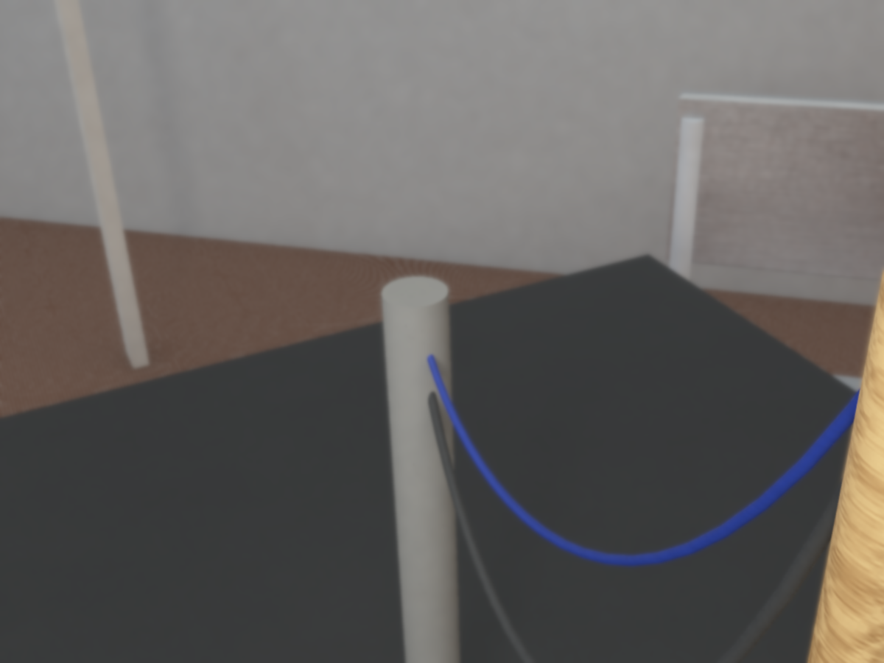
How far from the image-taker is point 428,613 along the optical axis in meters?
0.504

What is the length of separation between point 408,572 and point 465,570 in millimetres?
219

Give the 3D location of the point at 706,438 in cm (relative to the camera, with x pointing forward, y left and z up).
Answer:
(82.7, -20.3, -8.2)

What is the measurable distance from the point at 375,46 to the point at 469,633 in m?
2.183

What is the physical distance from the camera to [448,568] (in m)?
0.496

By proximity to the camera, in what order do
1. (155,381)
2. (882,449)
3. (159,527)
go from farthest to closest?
1. (155,381)
2. (159,527)
3. (882,449)

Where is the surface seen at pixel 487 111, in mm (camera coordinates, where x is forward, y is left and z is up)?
(2648, -111, 539)

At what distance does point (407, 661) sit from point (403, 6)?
2.254 metres

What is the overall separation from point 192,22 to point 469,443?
2.565m

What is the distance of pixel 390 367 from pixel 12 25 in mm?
2845

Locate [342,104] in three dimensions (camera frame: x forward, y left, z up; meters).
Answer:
(2.749, 0.252, 0.579)

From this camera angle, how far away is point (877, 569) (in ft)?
0.659

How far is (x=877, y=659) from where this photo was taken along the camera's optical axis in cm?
20.9

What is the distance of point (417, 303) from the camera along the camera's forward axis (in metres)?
0.427

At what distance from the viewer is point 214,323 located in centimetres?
263.3

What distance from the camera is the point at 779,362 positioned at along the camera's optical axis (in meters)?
0.919

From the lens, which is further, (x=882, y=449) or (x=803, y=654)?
(x=803, y=654)

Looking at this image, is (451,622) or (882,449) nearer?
(882,449)

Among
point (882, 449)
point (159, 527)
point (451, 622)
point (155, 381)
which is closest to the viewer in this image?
point (882, 449)

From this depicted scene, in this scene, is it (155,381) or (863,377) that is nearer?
(863,377)

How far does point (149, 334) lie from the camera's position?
2598mm

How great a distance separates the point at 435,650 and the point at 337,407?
0.384 meters

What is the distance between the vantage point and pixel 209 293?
277.3 centimetres
